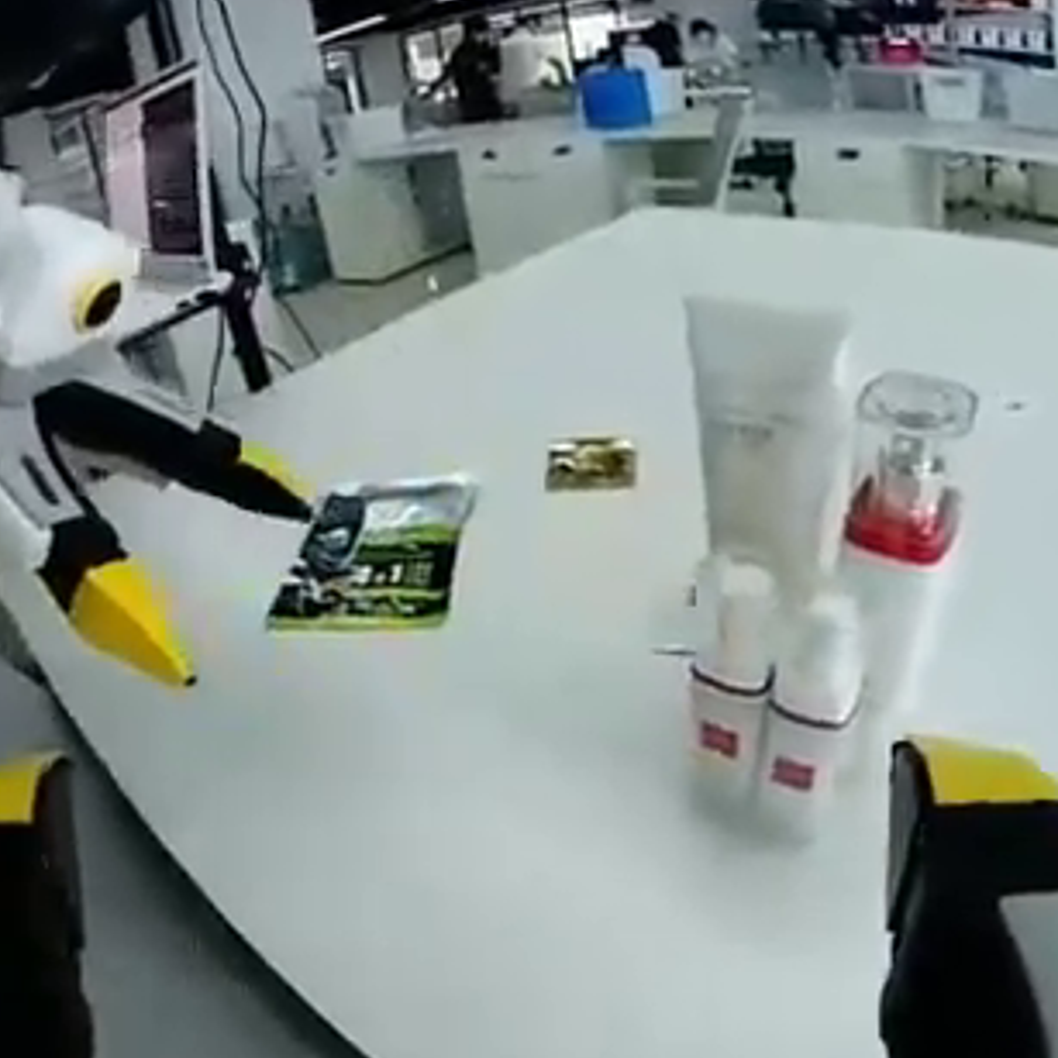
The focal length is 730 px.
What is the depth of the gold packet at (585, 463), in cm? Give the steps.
True size ≈ 6.4 cm
Edges: (549, 463), (635, 463)
Size in pixels = 635 − 549 = 86 px
Depth = focal length × true size ÷ size in pixels = 730 × 6.4 ÷ 86 = 54.3 cm
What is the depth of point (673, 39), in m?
4.462
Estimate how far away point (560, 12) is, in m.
4.855
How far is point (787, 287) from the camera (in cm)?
79.6
